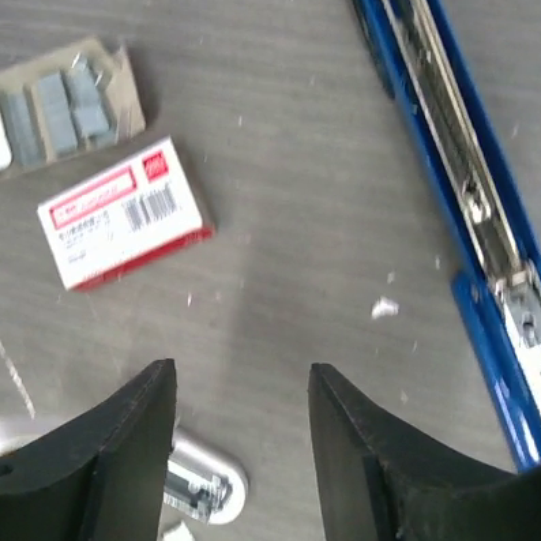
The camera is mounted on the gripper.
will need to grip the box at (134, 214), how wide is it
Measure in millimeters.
The box at (134, 214): about 42 millimeters.
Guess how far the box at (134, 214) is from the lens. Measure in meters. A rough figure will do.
The box at (134, 214) sits about 0.22 meters away.
